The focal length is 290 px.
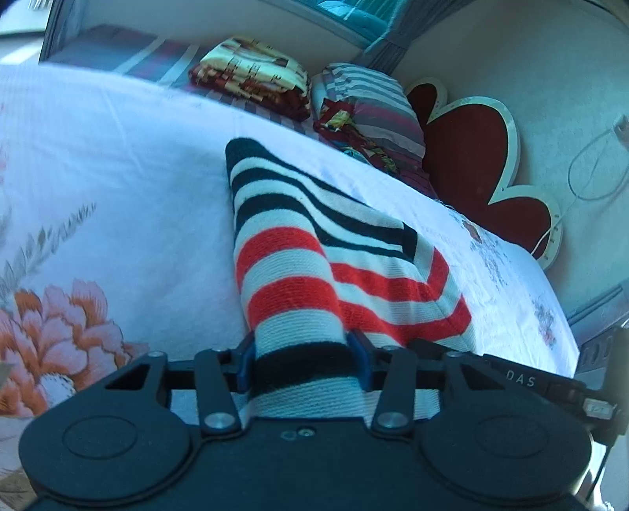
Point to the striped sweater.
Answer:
(314,244)

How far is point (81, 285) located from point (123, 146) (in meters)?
0.148

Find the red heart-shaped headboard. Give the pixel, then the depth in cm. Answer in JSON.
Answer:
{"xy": [471, 165], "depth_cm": 119.9}

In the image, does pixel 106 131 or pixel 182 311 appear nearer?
pixel 182 311

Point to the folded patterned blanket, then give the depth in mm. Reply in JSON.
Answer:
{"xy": [251, 82], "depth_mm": 919}

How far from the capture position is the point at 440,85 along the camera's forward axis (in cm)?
139.4

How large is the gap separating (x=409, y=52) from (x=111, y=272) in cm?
196.4

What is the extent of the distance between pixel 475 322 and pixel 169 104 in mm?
485

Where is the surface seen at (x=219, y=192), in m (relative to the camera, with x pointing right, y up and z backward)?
(-0.078, 0.066, -0.246)

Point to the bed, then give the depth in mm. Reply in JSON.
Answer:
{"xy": [117, 165], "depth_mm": 201}

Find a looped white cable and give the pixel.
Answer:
[590,173]

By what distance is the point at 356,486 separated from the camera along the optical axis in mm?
42

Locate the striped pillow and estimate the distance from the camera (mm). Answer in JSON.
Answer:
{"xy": [369, 102], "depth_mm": 1117}

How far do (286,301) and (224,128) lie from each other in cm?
26.6

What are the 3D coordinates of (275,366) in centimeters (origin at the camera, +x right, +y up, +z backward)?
(-1.3, -4.0, -11.5)

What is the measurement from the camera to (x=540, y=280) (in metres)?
0.631

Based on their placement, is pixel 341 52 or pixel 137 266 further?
pixel 341 52

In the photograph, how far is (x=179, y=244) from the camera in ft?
0.641

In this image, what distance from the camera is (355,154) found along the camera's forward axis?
3.547 feet

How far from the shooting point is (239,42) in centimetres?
108.4

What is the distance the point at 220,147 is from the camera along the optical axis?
0.925 ft

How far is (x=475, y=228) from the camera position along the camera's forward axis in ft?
1.968

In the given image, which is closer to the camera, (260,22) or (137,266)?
(137,266)
